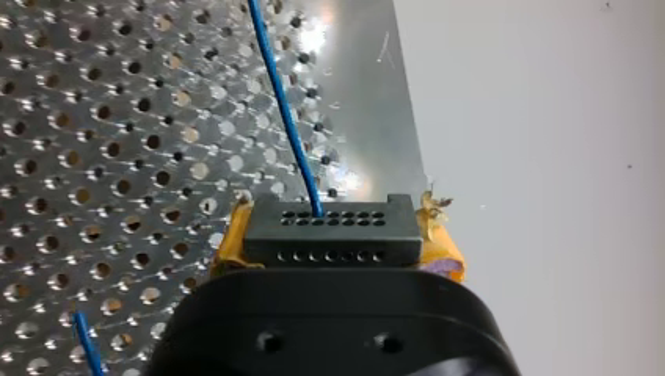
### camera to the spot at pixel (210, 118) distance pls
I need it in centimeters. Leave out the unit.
26.8

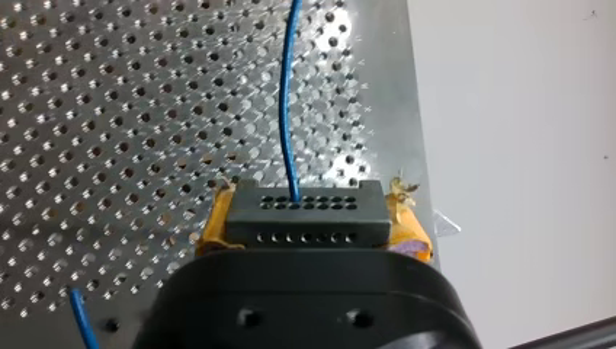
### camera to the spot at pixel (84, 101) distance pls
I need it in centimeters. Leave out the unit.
34.9

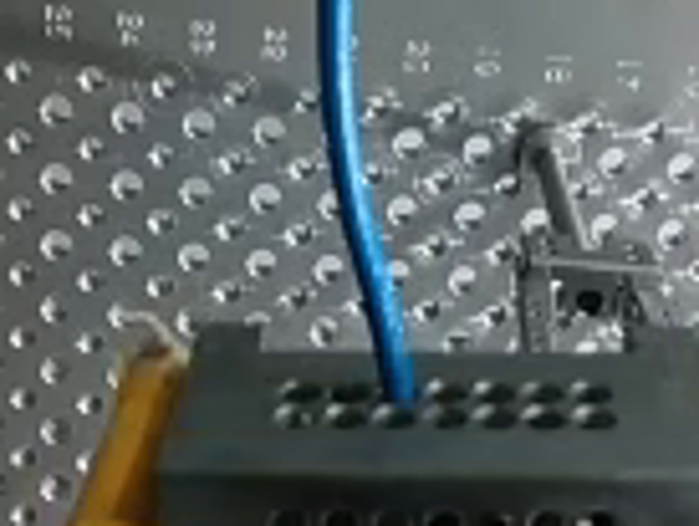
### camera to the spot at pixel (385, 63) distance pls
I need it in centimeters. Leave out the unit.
45.7

